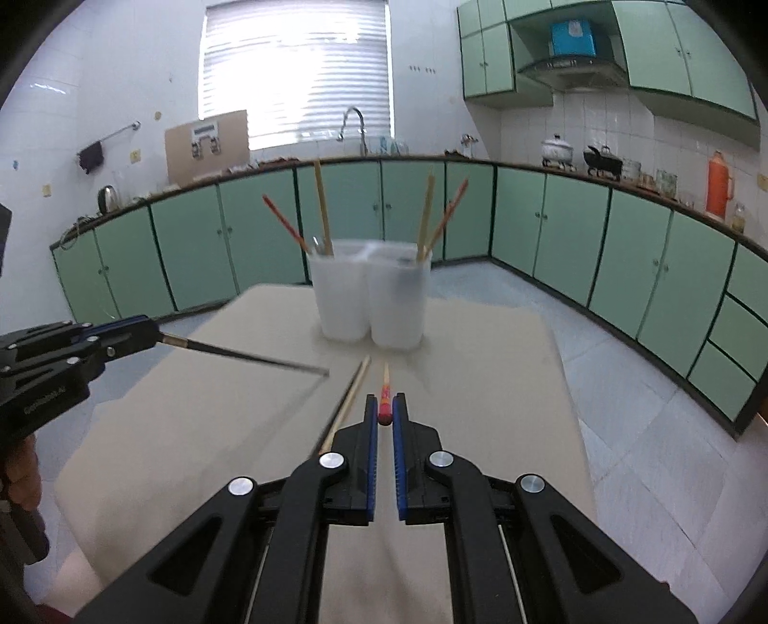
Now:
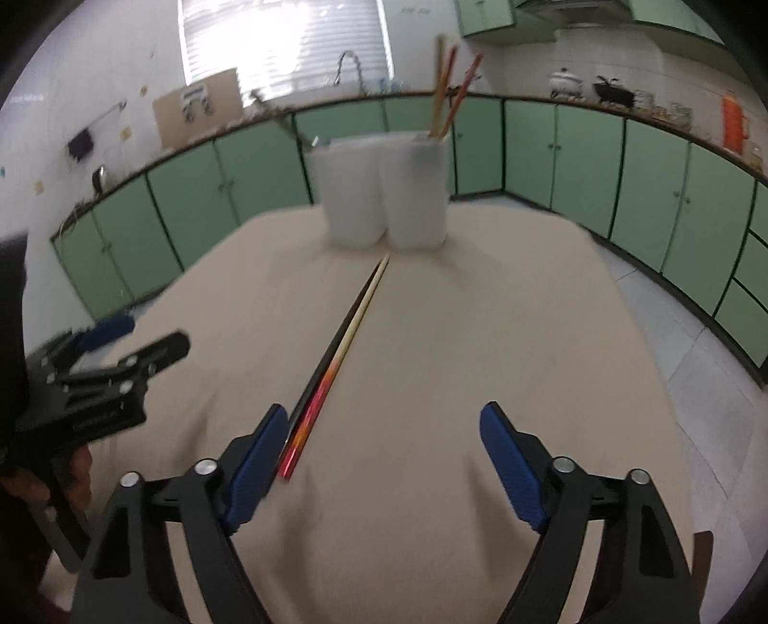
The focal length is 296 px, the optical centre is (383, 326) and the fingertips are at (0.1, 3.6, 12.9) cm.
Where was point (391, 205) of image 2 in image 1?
[376, 313]
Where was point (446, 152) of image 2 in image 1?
[429, 267]
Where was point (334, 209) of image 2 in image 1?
[326, 308]
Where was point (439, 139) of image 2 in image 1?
[423, 261]
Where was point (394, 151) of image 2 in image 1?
[382, 271]
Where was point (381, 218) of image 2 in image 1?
[367, 320]
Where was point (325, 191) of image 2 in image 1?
[319, 290]
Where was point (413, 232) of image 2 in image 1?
[393, 337]
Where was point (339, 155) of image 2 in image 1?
[334, 265]
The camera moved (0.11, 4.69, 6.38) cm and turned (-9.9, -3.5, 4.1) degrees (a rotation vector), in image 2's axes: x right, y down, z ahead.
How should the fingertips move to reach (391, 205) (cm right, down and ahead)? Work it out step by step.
In image 1: (376, 313)
Lens distortion: too large to triangulate
Estimated depth ≈ 28.9 cm
Right of the camera ≈ 0.8 cm
Down from the camera ≈ -12.6 cm
Offset = (right, down, depth) − fingertips = (0.8, -12.6, 28.9) − (0.1, 3.6, 12.9) = (0.7, -16.2, 16.0) cm
Would closing now pinch that exact spot? no
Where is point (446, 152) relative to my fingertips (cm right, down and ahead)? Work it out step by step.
In image 1: (429, 267)
Lens distortion: too large to triangulate
Estimated depth ≈ 24.4 cm
Right of the camera ≈ 6.0 cm
Down from the camera ≈ -16.7 cm
Offset = (right, down, depth) − fingertips = (6.0, -16.7, 24.4) − (0.1, 3.6, 12.9) = (5.9, -20.3, 11.5) cm
Would closing now pinch that exact spot? no
